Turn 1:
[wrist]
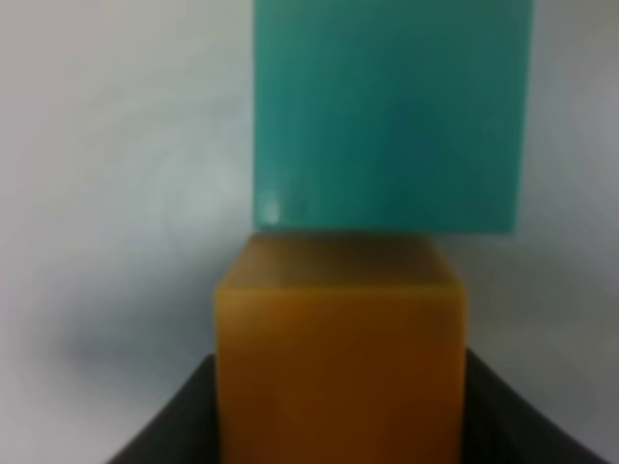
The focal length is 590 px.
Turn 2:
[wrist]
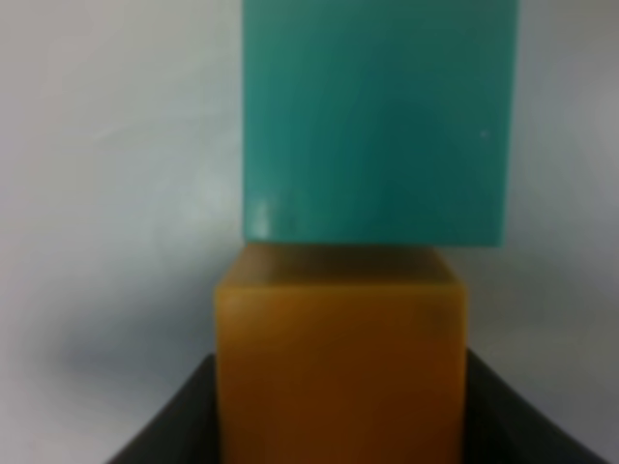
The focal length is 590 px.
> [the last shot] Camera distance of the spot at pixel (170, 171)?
0.129 m.
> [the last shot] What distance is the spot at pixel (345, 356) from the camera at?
0.100 m.
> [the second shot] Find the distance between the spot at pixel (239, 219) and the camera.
0.131 m.
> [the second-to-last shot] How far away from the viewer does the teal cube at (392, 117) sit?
0.089 m.
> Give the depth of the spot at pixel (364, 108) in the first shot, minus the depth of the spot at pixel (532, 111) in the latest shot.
-0.034 m.
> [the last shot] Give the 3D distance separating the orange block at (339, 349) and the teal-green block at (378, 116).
0.039 m.
